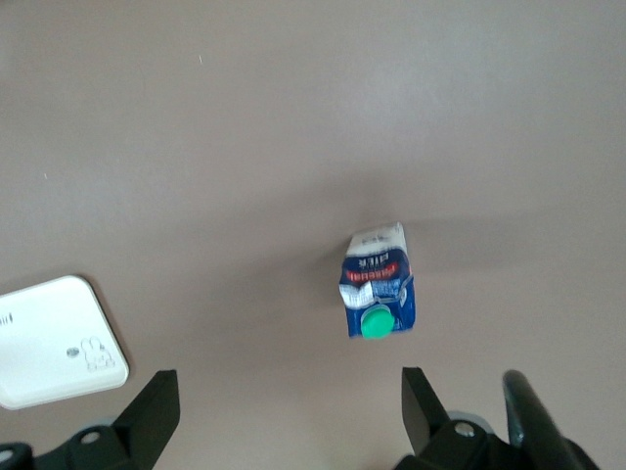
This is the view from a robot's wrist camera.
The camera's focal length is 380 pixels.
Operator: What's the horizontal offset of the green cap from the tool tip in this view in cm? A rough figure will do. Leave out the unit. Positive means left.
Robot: -7
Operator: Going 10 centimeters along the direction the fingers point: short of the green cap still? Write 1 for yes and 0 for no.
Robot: 1
